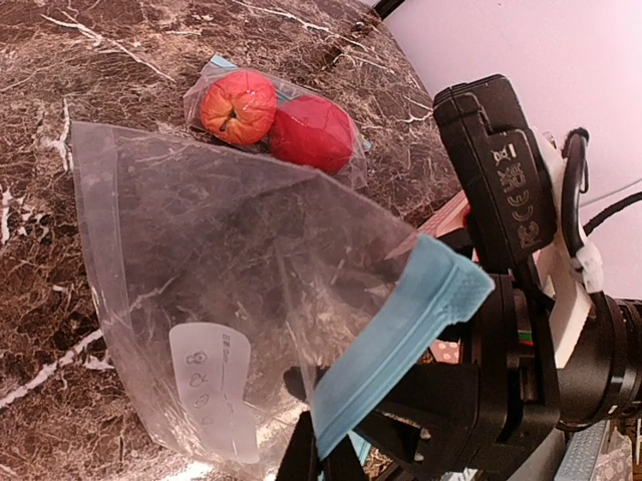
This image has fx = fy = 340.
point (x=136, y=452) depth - 7in.
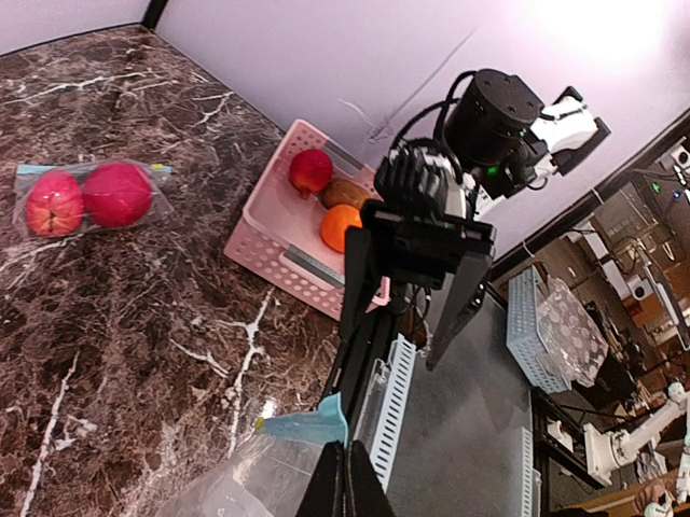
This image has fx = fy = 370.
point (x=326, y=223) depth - 22in.
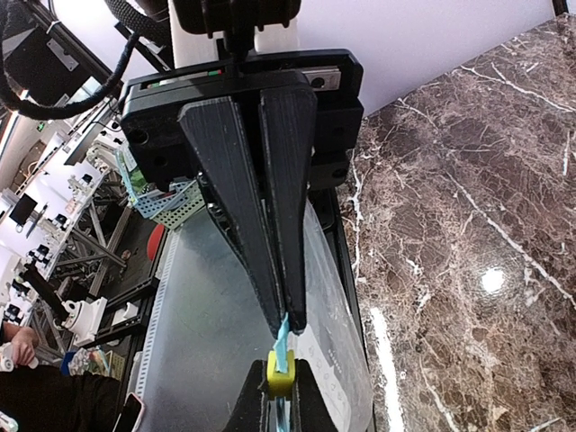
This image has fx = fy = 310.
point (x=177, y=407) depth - 17in.
